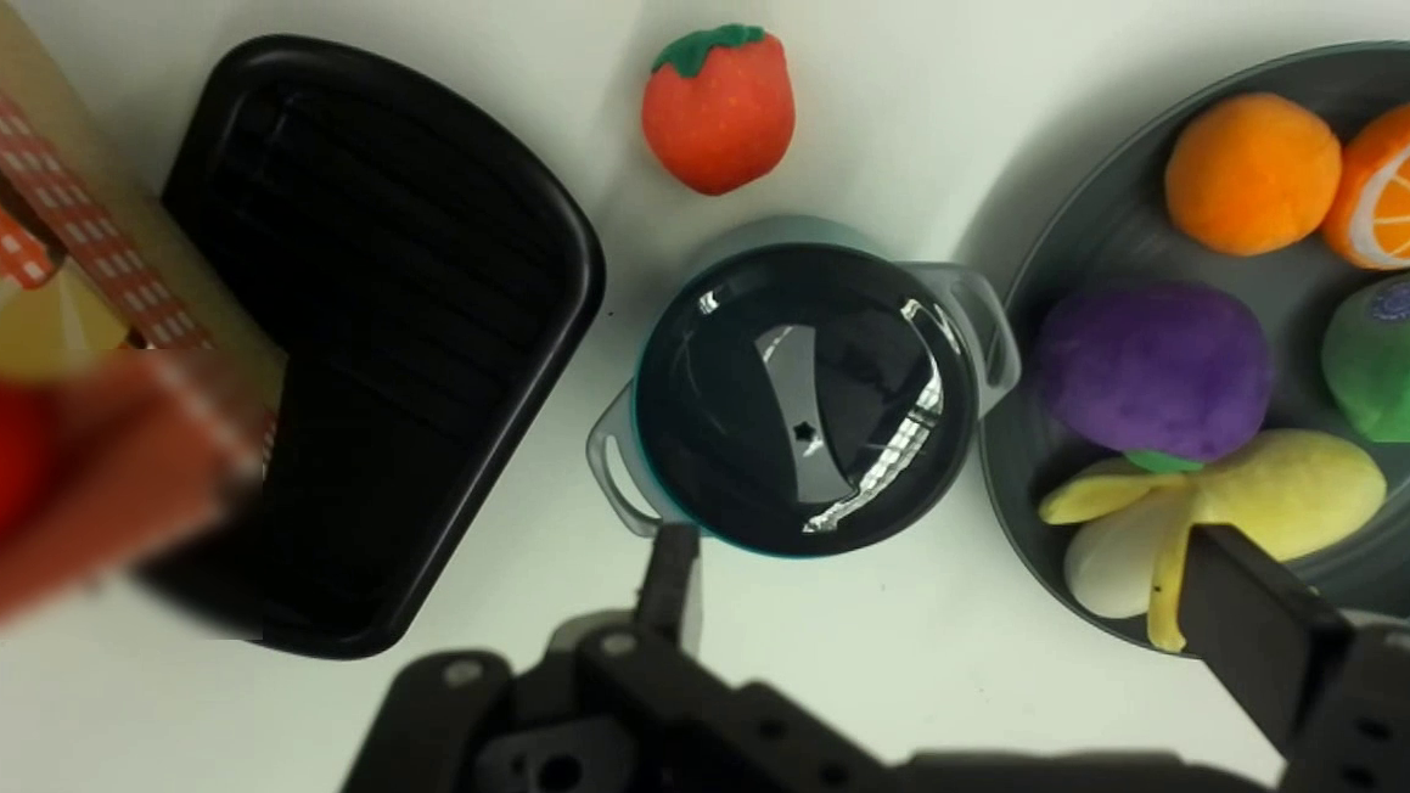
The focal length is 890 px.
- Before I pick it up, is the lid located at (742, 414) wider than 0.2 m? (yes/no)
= No.
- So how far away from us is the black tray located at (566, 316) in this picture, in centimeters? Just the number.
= 34.3
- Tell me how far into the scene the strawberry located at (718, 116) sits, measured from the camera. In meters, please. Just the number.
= 0.298
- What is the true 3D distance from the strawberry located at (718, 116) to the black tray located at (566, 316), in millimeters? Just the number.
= 97
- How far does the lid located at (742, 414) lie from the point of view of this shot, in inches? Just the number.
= 11.5
